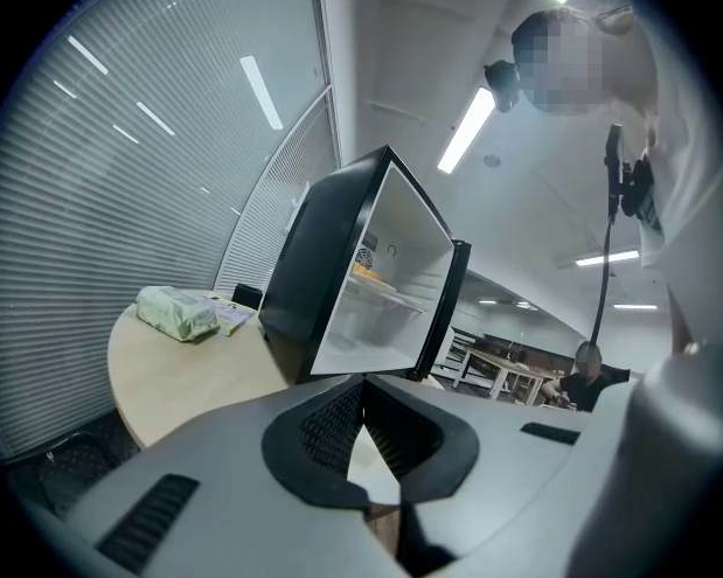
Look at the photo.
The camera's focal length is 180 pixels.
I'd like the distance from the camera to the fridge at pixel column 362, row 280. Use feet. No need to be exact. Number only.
1
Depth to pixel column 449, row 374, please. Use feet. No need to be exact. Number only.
9
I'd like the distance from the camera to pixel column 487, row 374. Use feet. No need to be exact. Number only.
10
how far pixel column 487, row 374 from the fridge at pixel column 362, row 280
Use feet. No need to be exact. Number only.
14
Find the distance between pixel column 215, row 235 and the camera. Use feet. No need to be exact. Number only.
2
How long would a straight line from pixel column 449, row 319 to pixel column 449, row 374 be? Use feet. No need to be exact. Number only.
10
